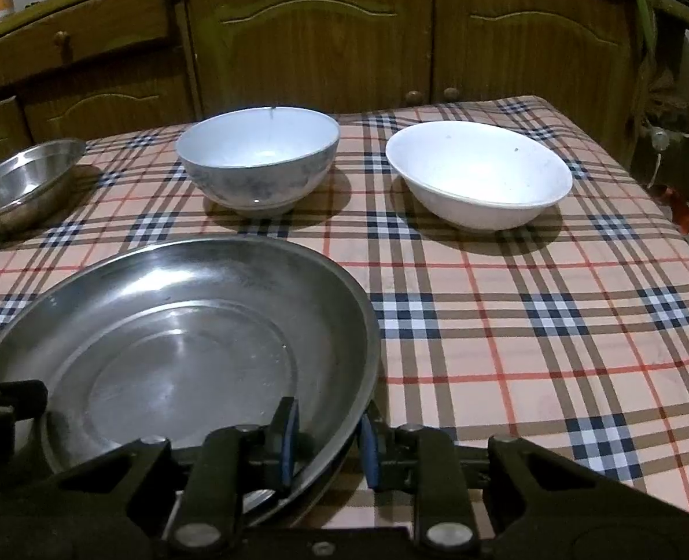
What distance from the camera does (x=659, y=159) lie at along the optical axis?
60.1cm

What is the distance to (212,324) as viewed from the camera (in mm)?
224

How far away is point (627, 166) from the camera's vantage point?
699 mm

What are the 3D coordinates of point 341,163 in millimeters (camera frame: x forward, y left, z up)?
(421, 3, 117)

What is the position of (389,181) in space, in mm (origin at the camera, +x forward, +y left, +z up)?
(395, -42, 92)

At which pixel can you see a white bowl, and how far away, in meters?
[478, 179], 0.373 meters

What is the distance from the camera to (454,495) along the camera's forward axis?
2.54 inches

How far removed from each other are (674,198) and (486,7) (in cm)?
74.4

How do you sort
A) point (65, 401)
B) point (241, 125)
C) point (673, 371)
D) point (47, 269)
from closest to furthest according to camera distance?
point (65, 401)
point (673, 371)
point (47, 269)
point (241, 125)

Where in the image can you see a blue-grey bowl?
[258, 162]

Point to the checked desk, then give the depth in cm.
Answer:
[553,341], 24.4 cm

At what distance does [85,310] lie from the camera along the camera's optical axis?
21.9cm

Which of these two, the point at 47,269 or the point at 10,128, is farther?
the point at 10,128

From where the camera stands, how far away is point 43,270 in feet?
1.015

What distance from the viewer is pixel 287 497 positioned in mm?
114

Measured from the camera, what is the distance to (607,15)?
505mm

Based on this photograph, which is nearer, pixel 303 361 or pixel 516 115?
pixel 303 361

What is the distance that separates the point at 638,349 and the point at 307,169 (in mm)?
260

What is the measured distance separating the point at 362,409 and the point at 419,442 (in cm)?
5.1

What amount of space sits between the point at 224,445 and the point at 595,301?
27.6cm
